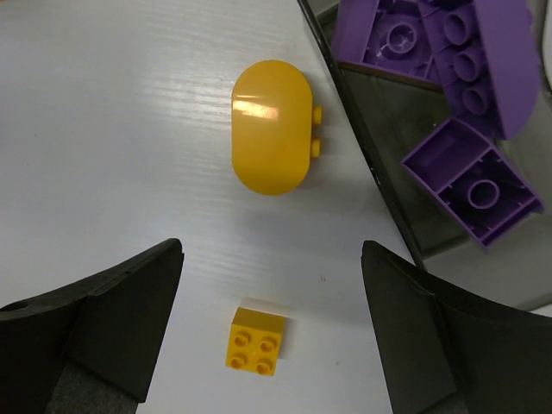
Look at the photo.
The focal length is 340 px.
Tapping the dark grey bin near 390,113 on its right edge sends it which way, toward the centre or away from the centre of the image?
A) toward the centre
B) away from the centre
A
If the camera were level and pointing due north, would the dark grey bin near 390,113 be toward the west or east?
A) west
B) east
B
